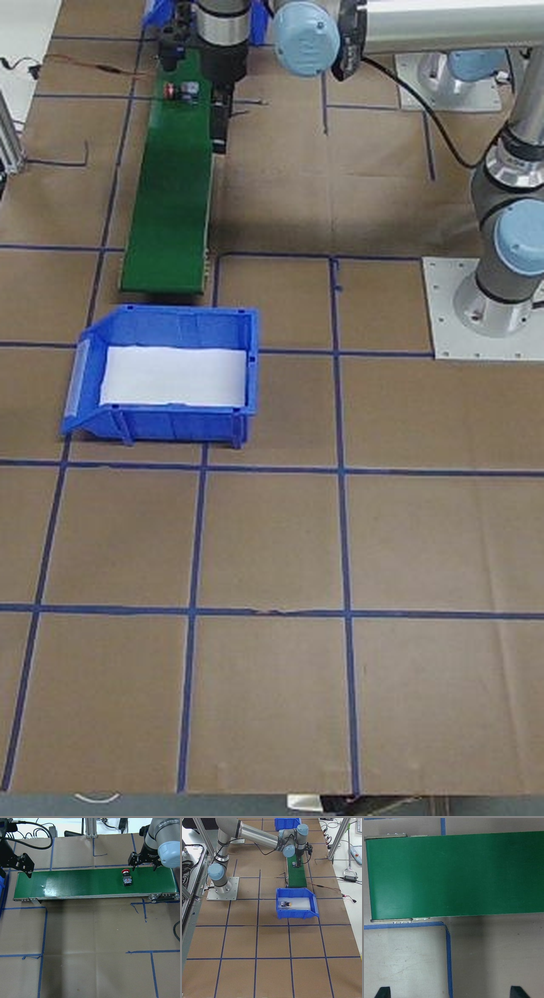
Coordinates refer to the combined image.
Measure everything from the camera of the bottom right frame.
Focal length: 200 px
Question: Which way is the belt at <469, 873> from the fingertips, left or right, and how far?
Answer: right: 1.9 in

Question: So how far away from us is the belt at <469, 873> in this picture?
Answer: 14.5 in

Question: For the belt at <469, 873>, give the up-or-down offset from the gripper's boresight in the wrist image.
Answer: up: 4.8 in

